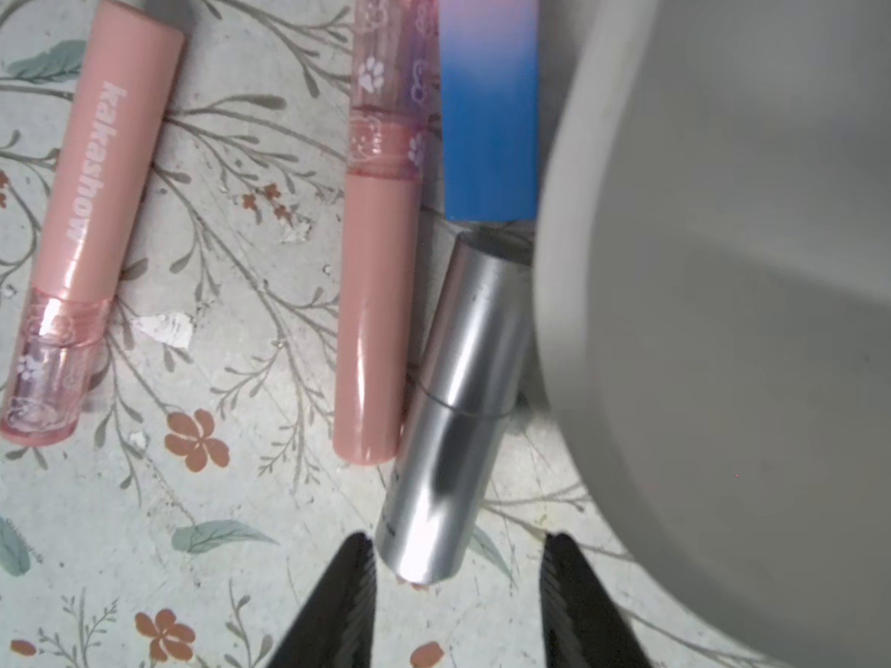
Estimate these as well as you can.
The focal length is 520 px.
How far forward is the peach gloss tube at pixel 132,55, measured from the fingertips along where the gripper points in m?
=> 0.059 meters
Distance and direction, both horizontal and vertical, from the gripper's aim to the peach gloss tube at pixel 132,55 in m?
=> 0.075 meters to the left, 0.076 meters up
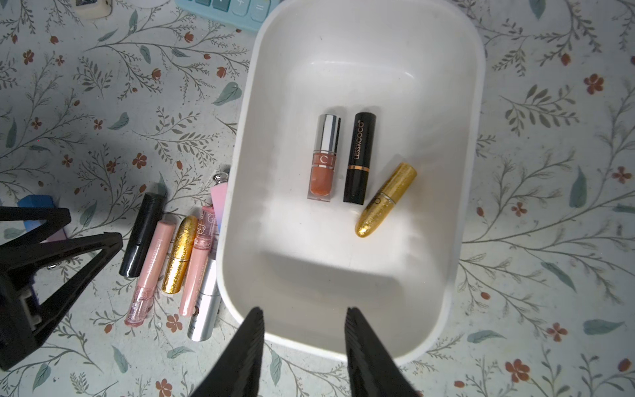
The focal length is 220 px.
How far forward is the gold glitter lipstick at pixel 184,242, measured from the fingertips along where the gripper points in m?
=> 0.121 meters
